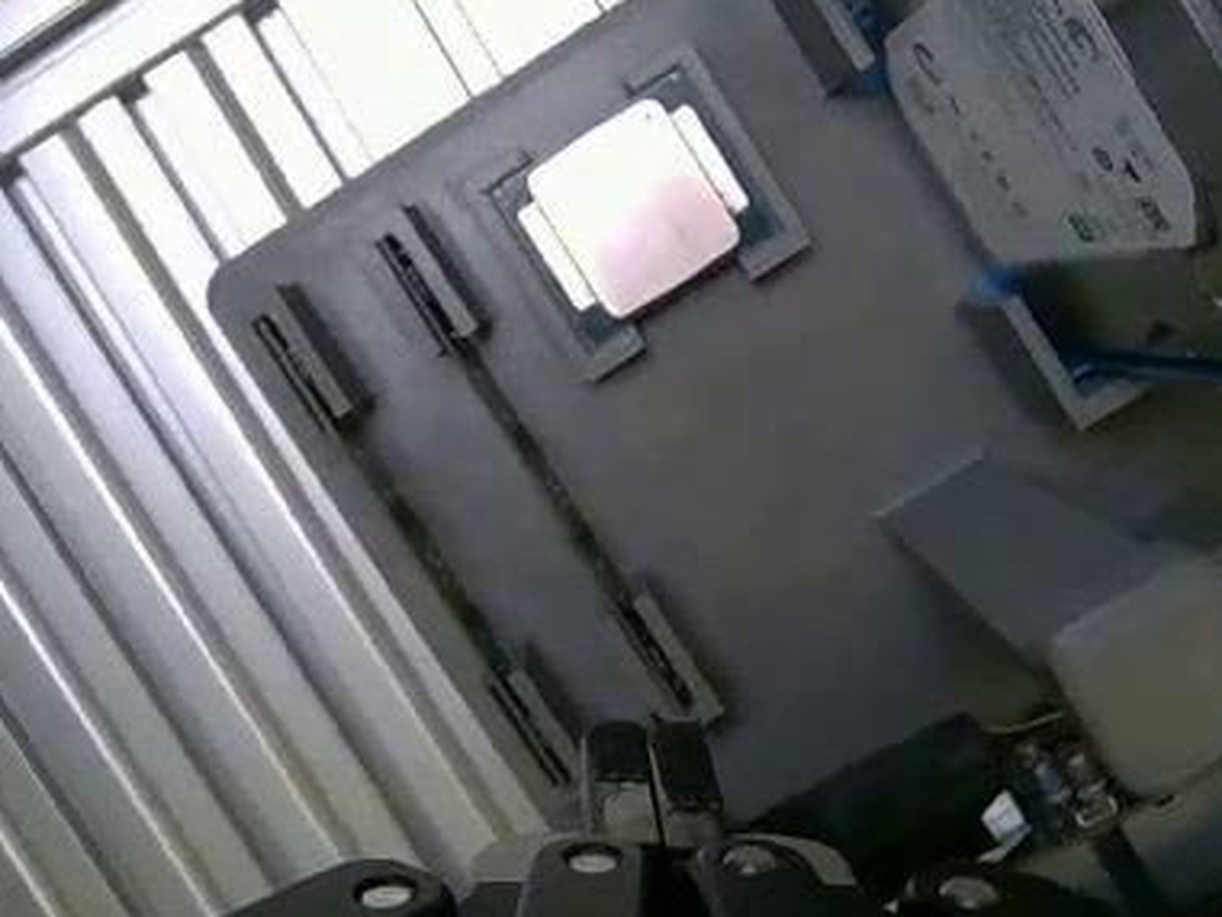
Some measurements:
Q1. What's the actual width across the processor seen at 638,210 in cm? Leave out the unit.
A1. 4.5

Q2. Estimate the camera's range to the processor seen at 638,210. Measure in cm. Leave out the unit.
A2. 30.2

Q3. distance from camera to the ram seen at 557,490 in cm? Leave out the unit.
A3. 32.1

